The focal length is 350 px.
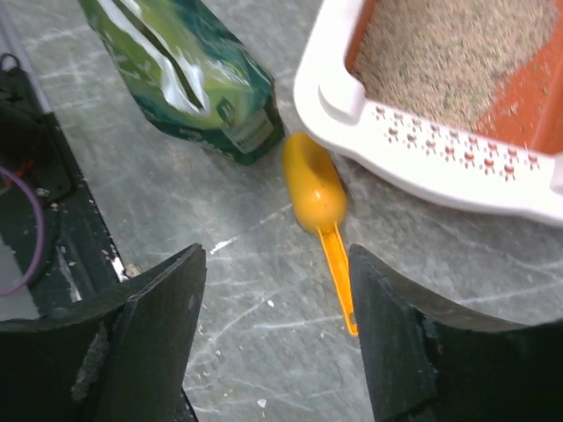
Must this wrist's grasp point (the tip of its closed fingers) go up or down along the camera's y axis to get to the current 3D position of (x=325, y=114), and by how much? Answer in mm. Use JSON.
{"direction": "up", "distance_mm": 99}

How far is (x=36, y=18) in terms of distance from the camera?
0.480 m

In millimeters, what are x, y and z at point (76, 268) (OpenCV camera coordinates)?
(-256, 72, 416)

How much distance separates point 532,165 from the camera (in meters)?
0.273

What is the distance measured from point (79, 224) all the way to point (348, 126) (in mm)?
349

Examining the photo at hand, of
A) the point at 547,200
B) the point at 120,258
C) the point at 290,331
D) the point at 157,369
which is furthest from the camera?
the point at 120,258

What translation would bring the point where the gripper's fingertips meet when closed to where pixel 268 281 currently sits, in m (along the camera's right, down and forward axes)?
(-0.017, 0.064, 0.242)

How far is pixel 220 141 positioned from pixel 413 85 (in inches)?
8.74

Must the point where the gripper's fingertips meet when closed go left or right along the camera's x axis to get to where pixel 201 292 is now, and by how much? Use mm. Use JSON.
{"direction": "left", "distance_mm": 31}

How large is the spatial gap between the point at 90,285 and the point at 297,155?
29.2 cm

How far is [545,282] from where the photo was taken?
358mm

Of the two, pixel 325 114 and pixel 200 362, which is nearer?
pixel 325 114

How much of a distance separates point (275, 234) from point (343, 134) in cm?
15.3

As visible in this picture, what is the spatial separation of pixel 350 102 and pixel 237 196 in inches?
7.28

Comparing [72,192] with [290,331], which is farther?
[72,192]

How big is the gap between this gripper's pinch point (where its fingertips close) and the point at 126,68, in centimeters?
18.3

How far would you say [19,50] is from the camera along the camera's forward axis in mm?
475

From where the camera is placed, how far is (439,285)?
370 millimetres

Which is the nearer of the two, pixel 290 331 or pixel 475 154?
pixel 475 154

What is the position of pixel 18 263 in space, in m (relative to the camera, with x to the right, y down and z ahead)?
(-0.333, 0.067, 0.423)

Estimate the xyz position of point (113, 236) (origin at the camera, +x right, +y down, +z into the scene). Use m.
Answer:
(-0.214, 0.033, 0.420)

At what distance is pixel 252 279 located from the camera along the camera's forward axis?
39.3 centimetres

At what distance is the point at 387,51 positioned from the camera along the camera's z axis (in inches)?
15.40

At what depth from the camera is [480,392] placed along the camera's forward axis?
0.171 feet

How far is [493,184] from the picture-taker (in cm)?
27.2

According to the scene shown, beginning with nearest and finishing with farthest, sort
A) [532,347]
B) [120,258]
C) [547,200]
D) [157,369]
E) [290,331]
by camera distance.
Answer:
1. [532,347]
2. [157,369]
3. [547,200]
4. [290,331]
5. [120,258]
